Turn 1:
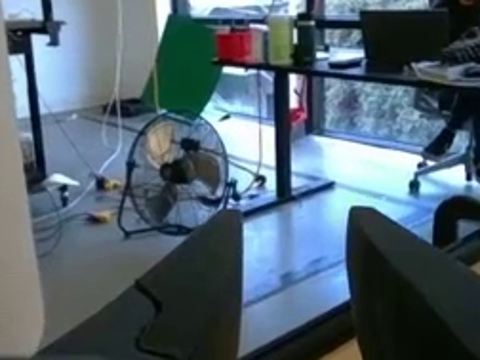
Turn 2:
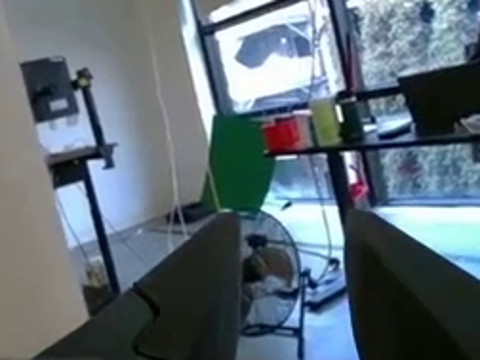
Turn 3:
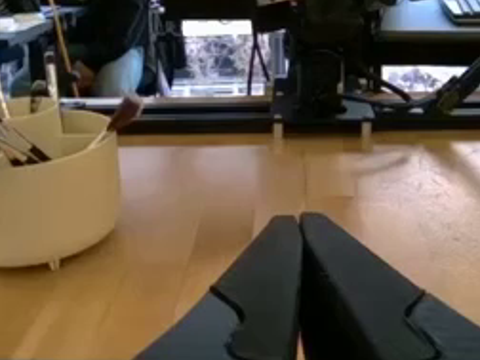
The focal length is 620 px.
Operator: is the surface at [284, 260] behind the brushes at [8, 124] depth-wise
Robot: Nope.
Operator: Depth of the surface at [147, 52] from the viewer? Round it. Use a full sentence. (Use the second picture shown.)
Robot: The distance from the camera to the surface at [147, 52] is 477 centimetres.
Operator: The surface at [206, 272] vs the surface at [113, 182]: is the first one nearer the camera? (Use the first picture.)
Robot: Yep.
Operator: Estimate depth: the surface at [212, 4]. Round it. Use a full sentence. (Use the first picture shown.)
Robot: Along the camera's viewing axis, the surface at [212, 4] is 478 centimetres out.
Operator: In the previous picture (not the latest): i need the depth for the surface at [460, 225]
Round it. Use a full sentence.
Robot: The distance between the lens and the surface at [460, 225] is 366 centimetres.
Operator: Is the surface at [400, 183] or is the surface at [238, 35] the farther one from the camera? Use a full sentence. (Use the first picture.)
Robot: Comparing how far the surface at [400, 183] and the surface at [238, 35] are from the camera, the farther is the surface at [400, 183].
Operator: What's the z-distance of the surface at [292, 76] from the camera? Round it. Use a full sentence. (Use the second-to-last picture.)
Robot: In camera coordinates, the surface at [292, 76] has a depth of 459 centimetres.
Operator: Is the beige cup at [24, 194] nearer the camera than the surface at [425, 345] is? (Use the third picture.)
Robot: Nope.
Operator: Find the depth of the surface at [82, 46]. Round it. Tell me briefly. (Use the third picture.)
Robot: The camera depth at the surface at [82, 46] is 253 centimetres.
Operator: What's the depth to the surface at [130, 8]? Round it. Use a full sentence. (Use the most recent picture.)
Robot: In camera coordinates, the surface at [130, 8] has a depth of 257 centimetres.
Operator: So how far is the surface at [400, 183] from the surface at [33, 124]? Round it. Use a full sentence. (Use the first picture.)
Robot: distance from the surface at [400, 183] to the surface at [33, 124] is roughly 208 centimetres
